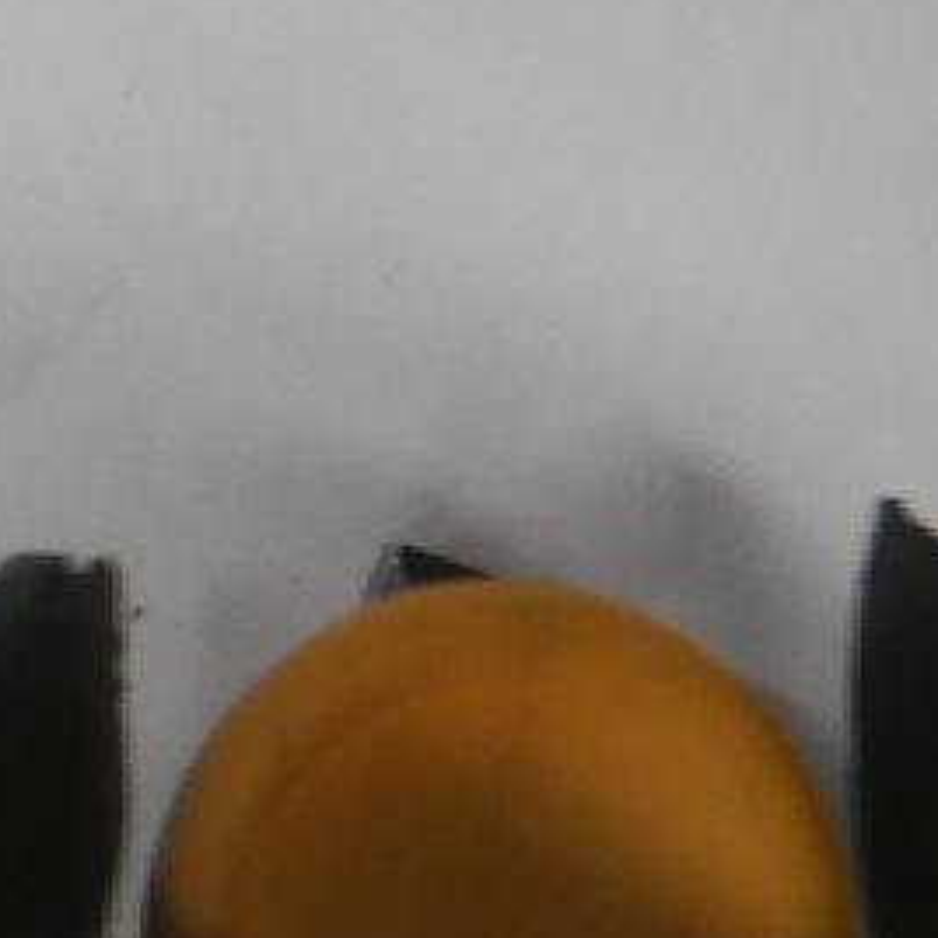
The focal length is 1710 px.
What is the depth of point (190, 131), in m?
0.174
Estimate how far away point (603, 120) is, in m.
0.176
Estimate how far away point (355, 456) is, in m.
0.169
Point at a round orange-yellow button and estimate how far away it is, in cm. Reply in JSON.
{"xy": [491, 876], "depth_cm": 9.1}
